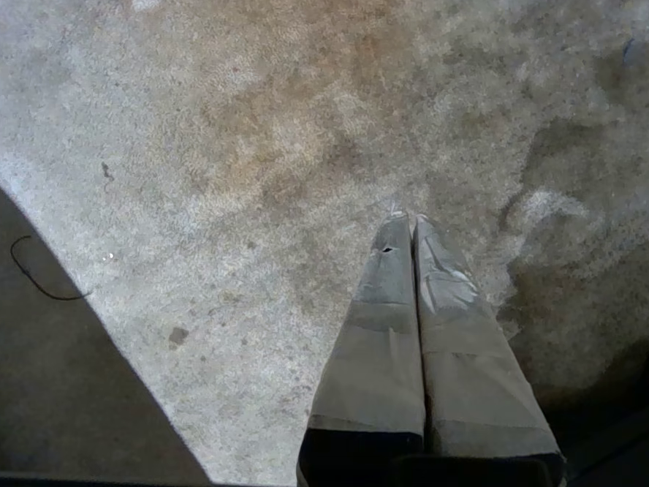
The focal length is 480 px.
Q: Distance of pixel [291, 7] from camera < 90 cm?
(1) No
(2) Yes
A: (2)
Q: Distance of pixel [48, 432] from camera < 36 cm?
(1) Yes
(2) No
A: (2)
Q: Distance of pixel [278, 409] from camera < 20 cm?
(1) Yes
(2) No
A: (2)
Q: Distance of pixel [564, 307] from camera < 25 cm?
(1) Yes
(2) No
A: (2)
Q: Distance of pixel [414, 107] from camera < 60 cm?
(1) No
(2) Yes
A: (2)
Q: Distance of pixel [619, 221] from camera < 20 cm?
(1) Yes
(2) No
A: (2)
